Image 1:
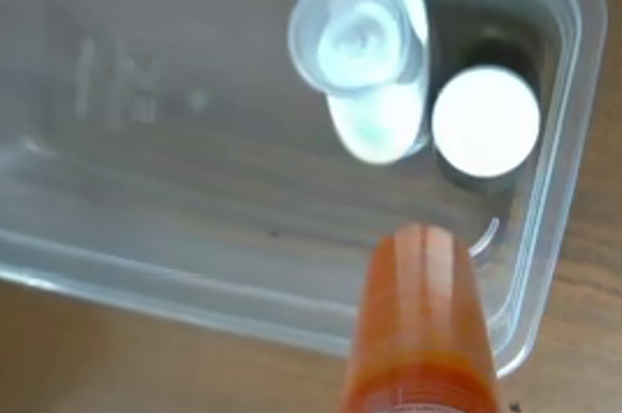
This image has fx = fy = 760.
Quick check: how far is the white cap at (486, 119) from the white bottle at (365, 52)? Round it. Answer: Approx. 0.05 m
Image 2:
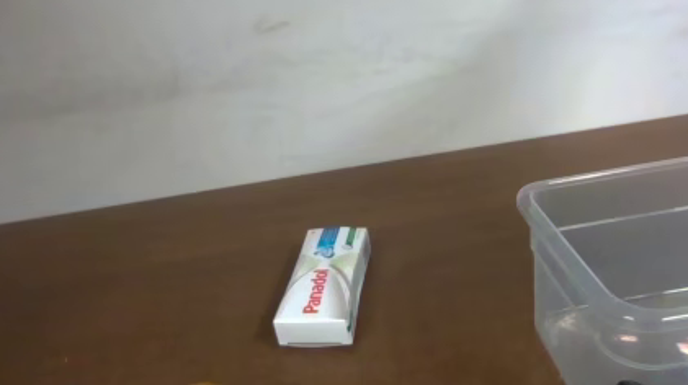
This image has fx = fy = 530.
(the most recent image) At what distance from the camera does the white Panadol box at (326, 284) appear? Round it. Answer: Approx. 0.38 m
